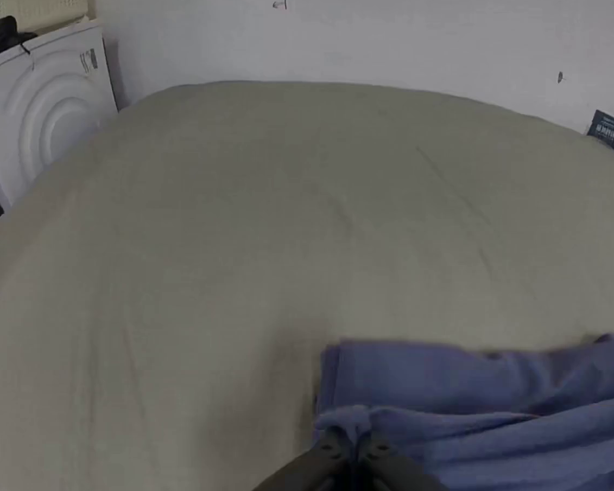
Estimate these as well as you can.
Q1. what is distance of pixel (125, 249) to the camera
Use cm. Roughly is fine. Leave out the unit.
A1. 31

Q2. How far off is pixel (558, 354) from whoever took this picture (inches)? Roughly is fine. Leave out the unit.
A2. 7

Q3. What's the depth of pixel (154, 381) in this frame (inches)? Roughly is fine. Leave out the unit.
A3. 8

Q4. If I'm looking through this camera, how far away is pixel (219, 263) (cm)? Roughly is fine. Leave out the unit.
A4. 28

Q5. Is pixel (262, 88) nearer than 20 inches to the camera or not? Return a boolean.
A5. false

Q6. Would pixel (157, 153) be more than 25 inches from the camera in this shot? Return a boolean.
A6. false

